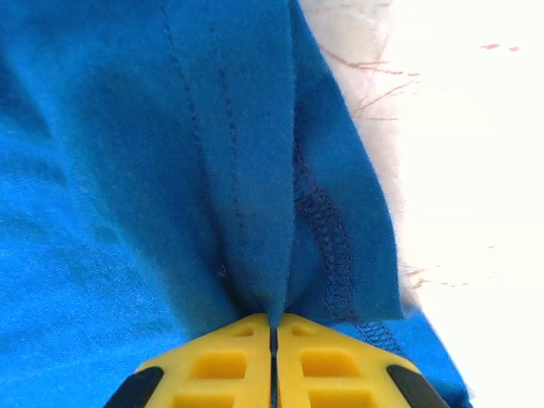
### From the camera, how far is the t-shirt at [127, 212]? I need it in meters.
about 0.072 m

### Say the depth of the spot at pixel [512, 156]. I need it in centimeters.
about 6.8 cm

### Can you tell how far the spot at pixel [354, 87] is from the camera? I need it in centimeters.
about 6.4 cm

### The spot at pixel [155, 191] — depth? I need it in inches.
about 2.8 in

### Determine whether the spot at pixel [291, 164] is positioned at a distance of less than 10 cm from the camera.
yep

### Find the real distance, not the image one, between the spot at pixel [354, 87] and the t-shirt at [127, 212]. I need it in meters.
about 0.053 m

